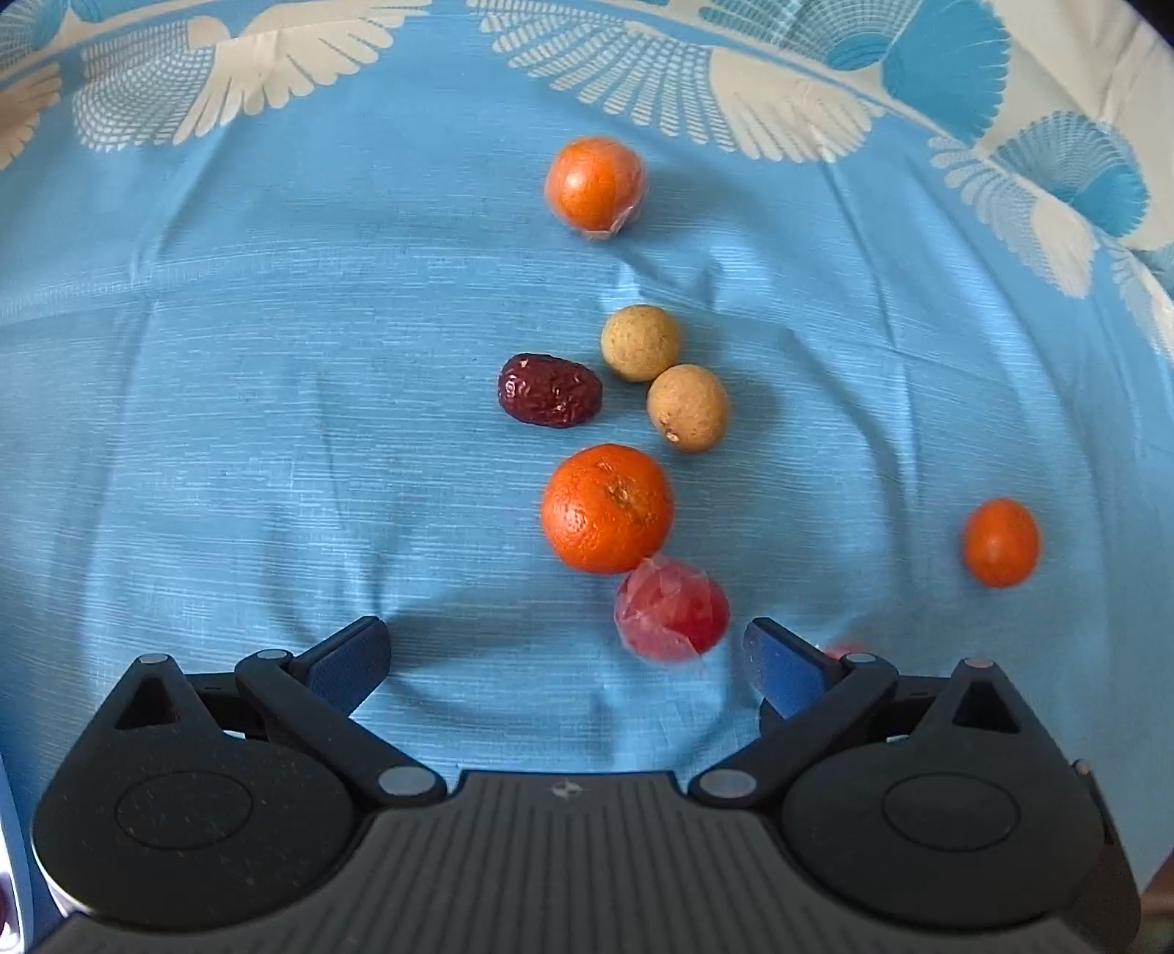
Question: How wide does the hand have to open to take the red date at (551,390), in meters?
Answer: ~0.021 m

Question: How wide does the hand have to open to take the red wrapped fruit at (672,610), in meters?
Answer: ~0.031 m

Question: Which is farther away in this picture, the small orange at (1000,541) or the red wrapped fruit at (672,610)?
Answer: The small orange

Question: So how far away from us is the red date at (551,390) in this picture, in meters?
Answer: ~0.161 m

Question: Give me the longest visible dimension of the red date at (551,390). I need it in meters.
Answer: ~0.032 m

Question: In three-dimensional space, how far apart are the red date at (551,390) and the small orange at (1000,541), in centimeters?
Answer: ~18.2 cm

